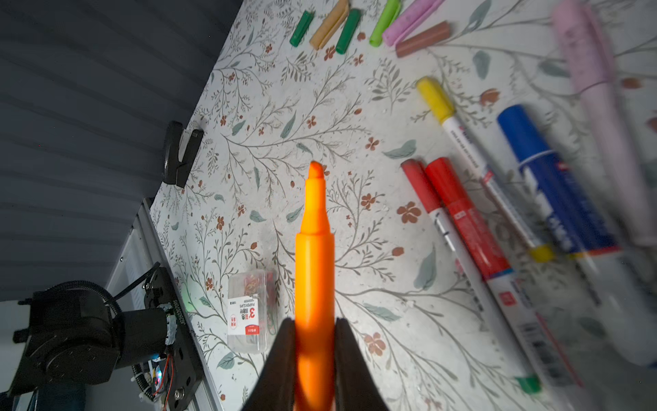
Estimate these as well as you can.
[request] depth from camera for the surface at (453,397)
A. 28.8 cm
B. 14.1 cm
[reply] B
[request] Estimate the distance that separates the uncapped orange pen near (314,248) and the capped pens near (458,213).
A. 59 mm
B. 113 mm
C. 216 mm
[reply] B
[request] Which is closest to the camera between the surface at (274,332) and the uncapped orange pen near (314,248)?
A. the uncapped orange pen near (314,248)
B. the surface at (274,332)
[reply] A
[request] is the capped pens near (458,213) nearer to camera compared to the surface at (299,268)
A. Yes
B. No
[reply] B
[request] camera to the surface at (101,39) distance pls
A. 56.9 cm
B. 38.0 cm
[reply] B
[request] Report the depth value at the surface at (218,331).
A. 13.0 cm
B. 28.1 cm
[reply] B
